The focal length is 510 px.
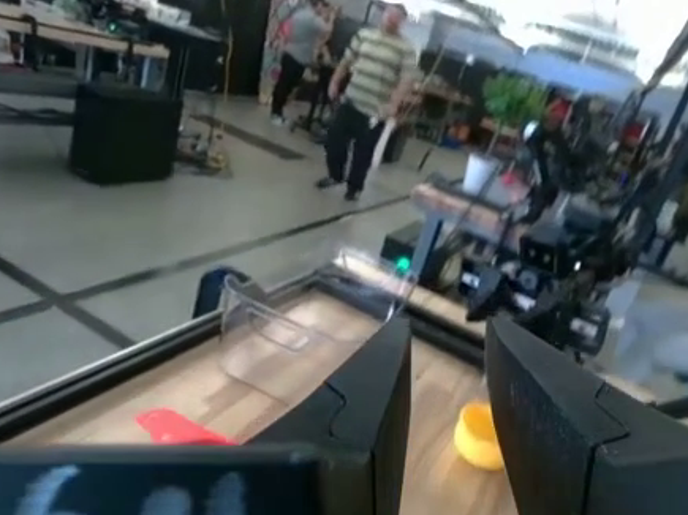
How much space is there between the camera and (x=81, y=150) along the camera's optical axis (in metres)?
3.448

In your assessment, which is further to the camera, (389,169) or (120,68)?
(389,169)

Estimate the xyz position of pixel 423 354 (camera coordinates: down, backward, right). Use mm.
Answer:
(142, -741, 117)

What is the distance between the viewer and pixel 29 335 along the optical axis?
1952 mm

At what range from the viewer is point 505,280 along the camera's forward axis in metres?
0.570

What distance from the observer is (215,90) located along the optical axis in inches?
174.33

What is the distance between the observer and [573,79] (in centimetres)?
401.3

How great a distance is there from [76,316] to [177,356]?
68.28 inches

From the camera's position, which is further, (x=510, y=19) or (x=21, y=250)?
(x=510, y=19)

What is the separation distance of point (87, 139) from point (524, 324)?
3.480 meters

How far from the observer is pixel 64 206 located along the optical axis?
3.028 m

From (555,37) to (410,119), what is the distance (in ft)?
4.533

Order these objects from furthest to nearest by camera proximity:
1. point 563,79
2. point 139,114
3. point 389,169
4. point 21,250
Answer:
point 389,169, point 563,79, point 139,114, point 21,250

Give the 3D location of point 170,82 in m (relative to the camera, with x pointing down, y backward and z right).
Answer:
(-1.259, -3.839, -1.237)

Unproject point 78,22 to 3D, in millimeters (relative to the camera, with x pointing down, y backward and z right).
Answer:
(-1404, -3236, -1572)

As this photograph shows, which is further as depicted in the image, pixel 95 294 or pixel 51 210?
pixel 51 210

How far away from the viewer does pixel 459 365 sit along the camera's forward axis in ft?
2.416

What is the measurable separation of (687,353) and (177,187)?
3297 mm

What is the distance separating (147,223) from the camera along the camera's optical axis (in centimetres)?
309.7

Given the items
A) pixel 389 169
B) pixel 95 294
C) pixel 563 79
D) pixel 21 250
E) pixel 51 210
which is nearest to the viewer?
pixel 95 294

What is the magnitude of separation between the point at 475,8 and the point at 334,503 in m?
4.750

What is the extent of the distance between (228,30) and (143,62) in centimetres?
112.5

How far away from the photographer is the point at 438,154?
449.6cm
